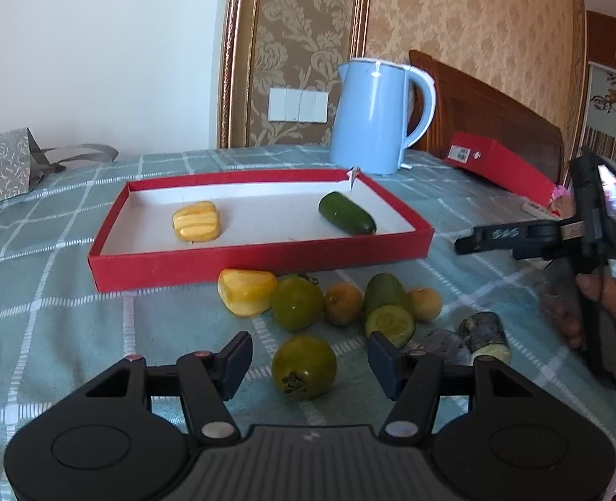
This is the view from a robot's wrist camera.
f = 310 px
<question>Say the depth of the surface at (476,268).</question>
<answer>12.2 in</answer>
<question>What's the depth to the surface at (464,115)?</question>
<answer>40.4 in</answer>
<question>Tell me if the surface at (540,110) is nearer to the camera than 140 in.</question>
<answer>yes</answer>
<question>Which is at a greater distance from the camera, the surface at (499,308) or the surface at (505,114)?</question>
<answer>the surface at (505,114)</answer>
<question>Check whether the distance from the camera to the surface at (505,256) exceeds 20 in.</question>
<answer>no</answer>
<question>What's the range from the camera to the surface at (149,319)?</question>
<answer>7.7 in</answer>
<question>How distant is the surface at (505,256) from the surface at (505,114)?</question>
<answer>50.5 in</answer>
